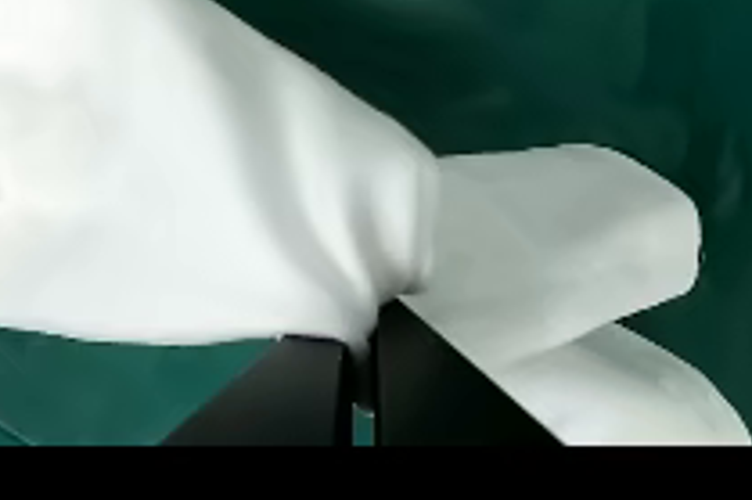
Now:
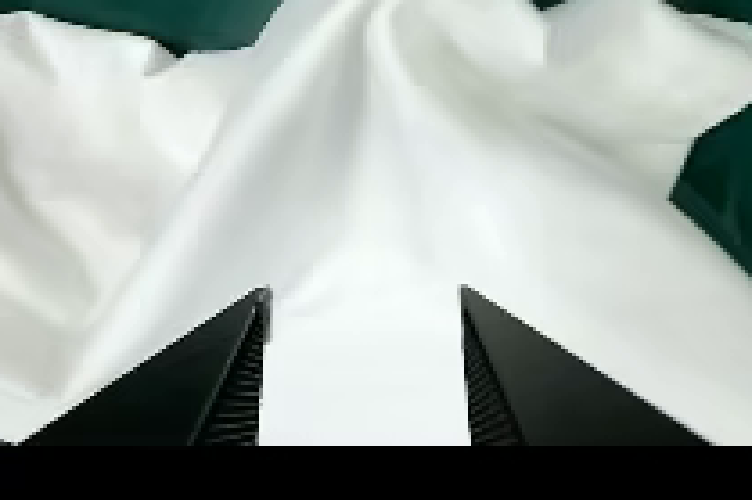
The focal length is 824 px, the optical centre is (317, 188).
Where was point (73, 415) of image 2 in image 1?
on the gripper
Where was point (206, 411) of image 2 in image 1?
on the gripper
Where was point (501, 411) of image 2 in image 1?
on the gripper
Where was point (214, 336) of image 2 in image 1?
on the gripper
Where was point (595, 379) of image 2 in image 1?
on the gripper
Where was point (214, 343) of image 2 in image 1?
on the gripper
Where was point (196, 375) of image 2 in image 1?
on the gripper
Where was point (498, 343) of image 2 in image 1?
on the gripper
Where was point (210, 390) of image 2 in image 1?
on the gripper
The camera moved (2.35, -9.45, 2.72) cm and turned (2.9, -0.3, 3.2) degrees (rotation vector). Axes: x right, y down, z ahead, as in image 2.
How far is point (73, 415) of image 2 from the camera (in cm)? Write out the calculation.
Same point in image 1: it moves with the camera, so can't triangulate
Depth ≈ 11.1 cm
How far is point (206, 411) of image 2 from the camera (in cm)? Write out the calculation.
Same point in image 1: it moves with the camera, so can't triangulate
Depth ≈ 12.1 cm
